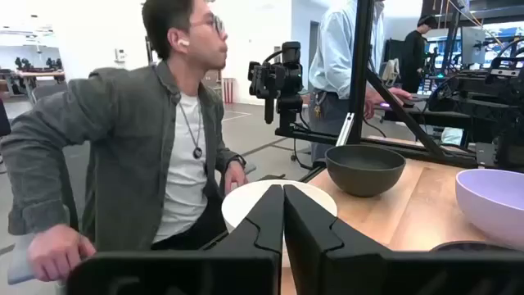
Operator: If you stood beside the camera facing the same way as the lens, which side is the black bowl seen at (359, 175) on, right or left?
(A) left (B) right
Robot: B
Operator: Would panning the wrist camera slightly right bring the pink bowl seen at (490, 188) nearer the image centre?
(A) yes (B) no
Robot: A
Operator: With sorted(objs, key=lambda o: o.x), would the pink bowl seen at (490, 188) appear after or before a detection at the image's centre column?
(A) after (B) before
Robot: A
